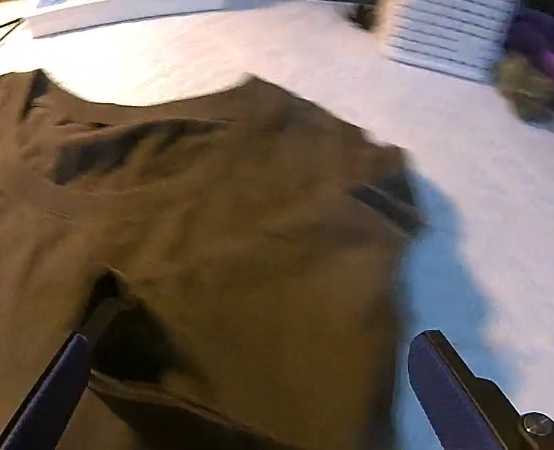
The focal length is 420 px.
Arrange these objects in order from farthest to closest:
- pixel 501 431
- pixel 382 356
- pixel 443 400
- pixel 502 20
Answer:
pixel 502 20, pixel 382 356, pixel 443 400, pixel 501 431

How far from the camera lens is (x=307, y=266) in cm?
17.6

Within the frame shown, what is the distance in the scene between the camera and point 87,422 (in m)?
0.149

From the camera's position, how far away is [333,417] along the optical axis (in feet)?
0.484

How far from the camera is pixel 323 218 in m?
0.171

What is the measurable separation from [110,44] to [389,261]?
286 mm

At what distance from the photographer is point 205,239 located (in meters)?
0.205

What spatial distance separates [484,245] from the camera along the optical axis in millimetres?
217

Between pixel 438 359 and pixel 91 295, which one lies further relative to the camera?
pixel 91 295

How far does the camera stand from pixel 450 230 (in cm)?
22.2

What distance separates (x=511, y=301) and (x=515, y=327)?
0.61 inches

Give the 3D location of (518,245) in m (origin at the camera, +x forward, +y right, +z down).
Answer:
(0.218, 0.140, 0.012)

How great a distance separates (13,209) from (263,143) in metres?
0.148

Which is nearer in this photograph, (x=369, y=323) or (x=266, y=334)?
(x=369, y=323)

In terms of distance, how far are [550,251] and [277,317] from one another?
17.0 cm

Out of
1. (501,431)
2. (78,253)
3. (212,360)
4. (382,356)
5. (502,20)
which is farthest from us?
(502,20)

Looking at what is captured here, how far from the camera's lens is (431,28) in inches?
11.22

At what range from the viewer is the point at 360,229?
163 millimetres

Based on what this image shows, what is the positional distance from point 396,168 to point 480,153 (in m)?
0.091

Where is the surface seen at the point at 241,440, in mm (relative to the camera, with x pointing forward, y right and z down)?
(148, -13, 83)

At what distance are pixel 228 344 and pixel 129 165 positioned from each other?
11.6cm

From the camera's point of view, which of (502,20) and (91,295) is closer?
(91,295)

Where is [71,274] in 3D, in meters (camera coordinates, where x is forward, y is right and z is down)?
(0.186, -0.098, 0.024)
